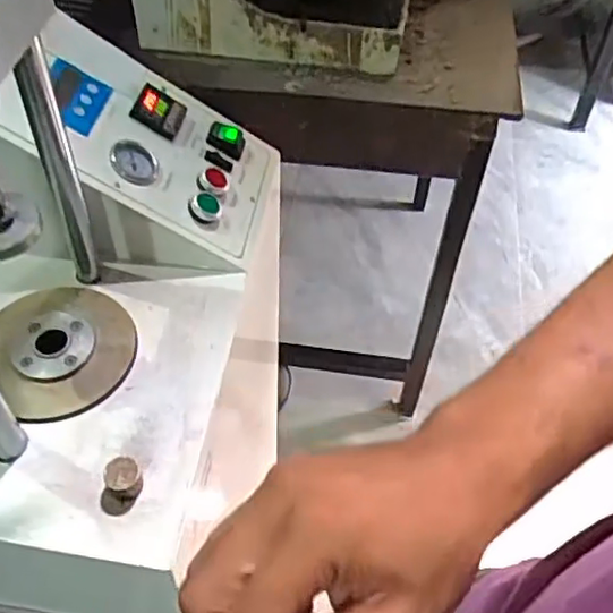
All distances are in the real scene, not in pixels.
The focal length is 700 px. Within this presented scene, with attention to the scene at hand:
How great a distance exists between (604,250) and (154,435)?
1.605 meters

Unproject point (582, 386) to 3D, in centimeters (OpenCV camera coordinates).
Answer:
(11.6, 3.4, 30.2)

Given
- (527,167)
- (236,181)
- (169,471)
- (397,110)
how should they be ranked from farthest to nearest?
(527,167) → (397,110) → (236,181) → (169,471)

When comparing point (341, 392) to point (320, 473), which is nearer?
point (320, 473)

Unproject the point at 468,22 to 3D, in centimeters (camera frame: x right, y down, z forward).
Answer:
(23.5, -41.7, 102.8)

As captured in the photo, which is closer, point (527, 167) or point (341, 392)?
point (341, 392)

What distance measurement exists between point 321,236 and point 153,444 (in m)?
1.280

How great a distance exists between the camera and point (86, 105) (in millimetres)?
619

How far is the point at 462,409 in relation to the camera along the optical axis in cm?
30.6

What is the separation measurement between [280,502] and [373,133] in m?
0.756

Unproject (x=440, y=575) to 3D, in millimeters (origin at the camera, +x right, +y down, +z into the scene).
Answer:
(46, 93, 250)

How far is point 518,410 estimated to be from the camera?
0.299m

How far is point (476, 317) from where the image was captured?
160.5 centimetres

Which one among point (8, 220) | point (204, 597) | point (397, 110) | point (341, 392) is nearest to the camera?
point (204, 597)

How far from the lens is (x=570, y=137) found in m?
2.086

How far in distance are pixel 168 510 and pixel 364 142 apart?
2.000 ft

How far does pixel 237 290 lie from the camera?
62.6cm

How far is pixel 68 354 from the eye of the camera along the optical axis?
56.5 centimetres

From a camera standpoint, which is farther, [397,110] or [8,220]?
[397,110]

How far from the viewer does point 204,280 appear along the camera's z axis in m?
0.630

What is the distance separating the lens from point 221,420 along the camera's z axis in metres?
1.380

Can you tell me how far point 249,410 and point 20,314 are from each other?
0.832 meters

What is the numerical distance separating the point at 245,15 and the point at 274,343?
26.94 inches
